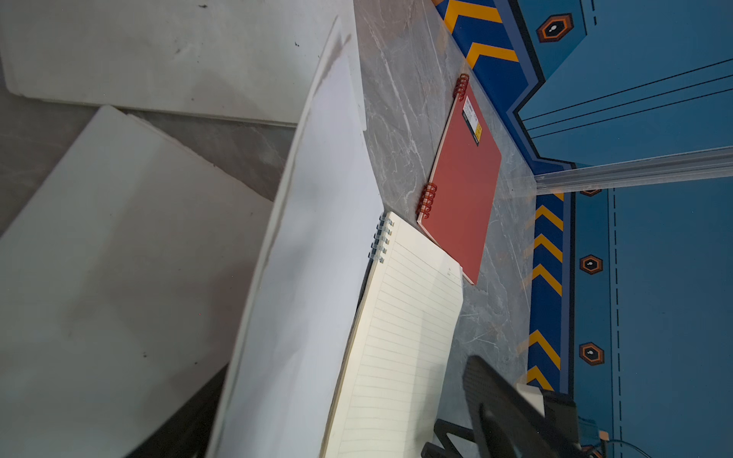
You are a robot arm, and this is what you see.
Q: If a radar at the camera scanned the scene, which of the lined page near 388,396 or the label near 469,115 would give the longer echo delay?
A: the label
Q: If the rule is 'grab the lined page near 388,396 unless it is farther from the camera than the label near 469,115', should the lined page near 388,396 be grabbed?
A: yes
